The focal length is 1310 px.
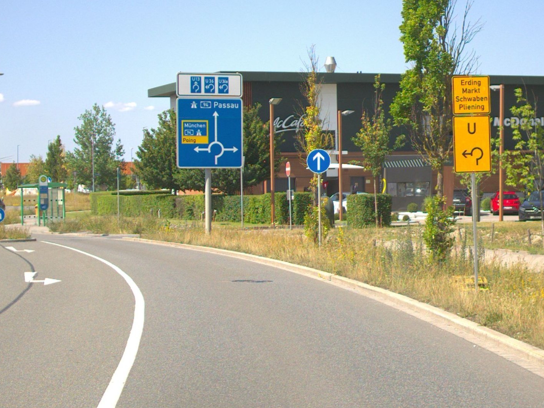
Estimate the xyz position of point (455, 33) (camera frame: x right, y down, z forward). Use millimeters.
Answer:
(3052, -2813, 21822)

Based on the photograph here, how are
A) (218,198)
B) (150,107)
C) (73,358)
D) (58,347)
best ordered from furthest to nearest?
1. (218,198)
2. (150,107)
3. (58,347)
4. (73,358)

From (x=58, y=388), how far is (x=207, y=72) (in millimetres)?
38903

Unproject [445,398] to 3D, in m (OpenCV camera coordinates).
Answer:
(1.35, 1.50, 10.14)

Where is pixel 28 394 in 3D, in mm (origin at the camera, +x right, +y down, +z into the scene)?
(-1889, 1466, 10225)

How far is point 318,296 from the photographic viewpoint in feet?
67.5

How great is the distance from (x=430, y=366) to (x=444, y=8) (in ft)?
37.5

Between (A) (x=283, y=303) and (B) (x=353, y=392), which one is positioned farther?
(A) (x=283, y=303)

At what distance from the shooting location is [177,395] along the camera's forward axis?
10297 mm

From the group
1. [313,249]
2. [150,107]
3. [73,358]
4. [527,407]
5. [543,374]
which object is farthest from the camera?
[150,107]

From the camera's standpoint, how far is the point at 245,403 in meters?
9.74

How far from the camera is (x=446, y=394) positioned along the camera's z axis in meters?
10.2

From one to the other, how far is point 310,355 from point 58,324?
14.2 feet

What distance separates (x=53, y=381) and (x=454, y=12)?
13.2m

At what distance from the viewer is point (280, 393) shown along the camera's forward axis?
10.3 m

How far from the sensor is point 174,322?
53.0 ft

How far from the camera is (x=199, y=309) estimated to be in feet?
59.3

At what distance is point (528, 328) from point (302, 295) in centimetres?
742

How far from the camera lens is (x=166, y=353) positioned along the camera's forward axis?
1296 cm

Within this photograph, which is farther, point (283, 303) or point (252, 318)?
point (283, 303)

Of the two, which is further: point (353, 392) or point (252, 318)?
point (252, 318)

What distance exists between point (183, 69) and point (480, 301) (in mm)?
33037

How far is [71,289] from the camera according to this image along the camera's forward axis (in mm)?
22189
